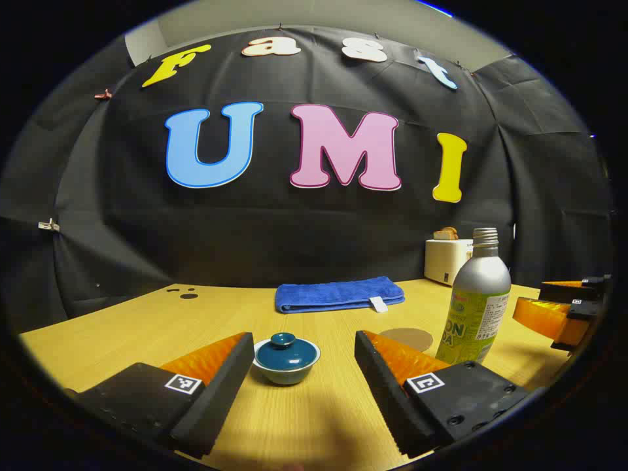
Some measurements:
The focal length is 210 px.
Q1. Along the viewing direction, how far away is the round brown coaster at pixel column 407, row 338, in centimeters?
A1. The camera is 27.7cm from the round brown coaster at pixel column 407, row 338.

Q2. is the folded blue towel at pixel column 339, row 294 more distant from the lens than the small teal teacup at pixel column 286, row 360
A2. yes

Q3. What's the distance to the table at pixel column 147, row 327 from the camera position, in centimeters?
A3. Around 27.5cm.

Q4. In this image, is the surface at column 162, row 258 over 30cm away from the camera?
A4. yes

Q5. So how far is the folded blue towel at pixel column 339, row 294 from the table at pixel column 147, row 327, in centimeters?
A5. Around 46.8cm, point to point.

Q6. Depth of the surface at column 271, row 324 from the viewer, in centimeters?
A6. Around 38.7cm.

